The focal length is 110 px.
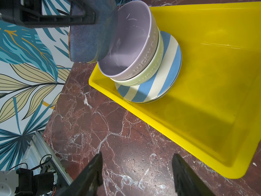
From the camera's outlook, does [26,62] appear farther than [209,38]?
Yes

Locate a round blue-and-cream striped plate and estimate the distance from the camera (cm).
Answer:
[151,88], 27.9 cm

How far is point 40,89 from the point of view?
60.0cm

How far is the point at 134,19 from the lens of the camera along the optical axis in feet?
0.796

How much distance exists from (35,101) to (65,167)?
373 mm

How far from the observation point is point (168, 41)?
0.281m

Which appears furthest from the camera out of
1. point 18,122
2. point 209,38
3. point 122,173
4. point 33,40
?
point 18,122

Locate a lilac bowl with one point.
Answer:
(126, 47)

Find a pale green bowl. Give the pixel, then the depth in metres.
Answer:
[149,73], 0.232 metres

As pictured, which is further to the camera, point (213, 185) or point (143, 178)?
point (143, 178)

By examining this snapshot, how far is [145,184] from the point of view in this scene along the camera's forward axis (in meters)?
0.274

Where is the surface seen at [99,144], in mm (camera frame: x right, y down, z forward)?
(-104, 146, 383)

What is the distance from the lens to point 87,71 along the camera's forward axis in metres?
0.530

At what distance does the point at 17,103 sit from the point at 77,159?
1.351 feet

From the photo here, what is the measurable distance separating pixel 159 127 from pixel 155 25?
17.5 centimetres

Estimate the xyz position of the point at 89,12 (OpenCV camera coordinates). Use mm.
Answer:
(-54, -106, 148)

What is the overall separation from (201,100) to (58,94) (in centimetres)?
72.7

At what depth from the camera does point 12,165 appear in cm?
60.7

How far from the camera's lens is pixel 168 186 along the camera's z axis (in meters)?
0.248

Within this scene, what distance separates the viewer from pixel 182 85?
278 millimetres
